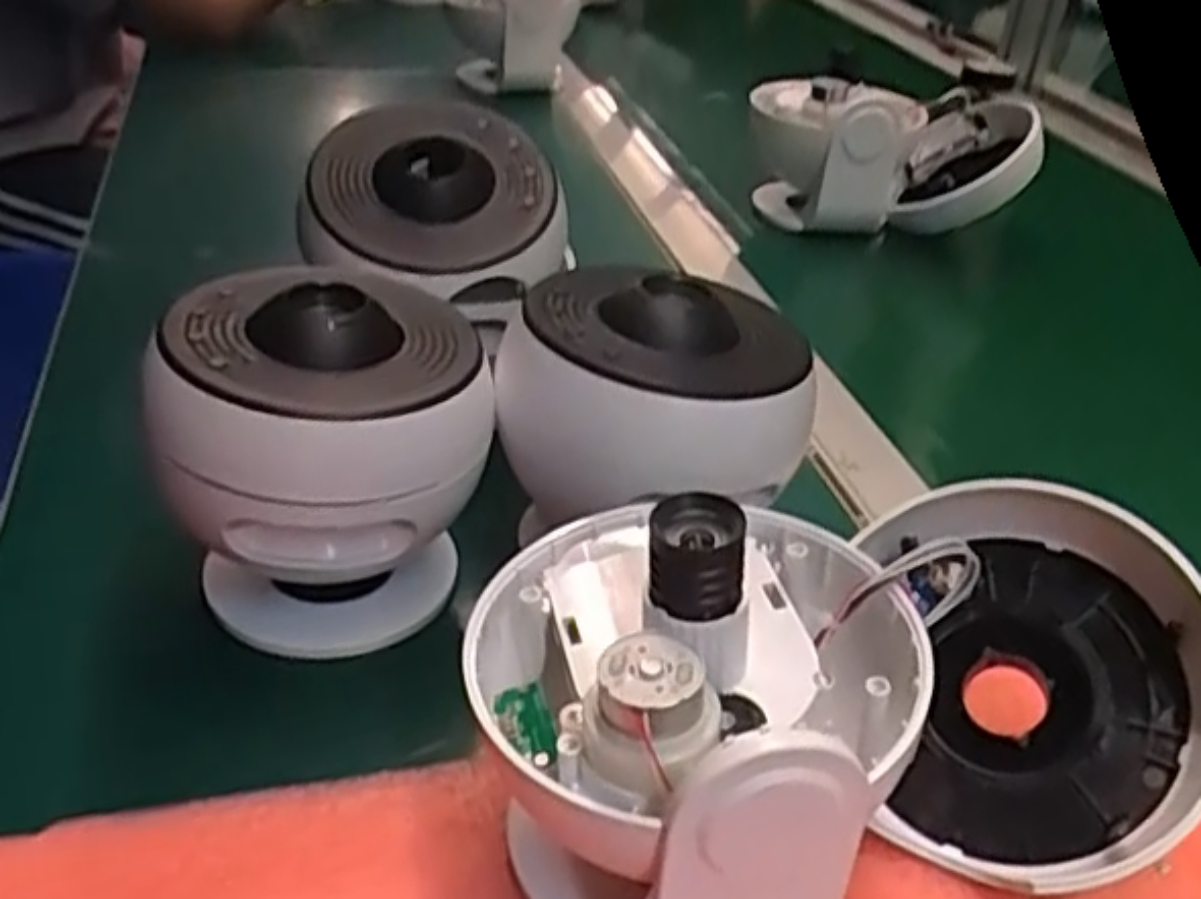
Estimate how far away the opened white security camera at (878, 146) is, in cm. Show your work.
Endpoints: (754, 142), (1045, 149)
Actual size ≈ 19.9 cm
Apparent size = √((1045 − 754)² + (149 − 142)²) = 291 px
Focal length ≈ 1140 px
Depth = focal length × actual size ÷ apparent size = 1140 × 19.9 ÷ 291 = 78.0 cm
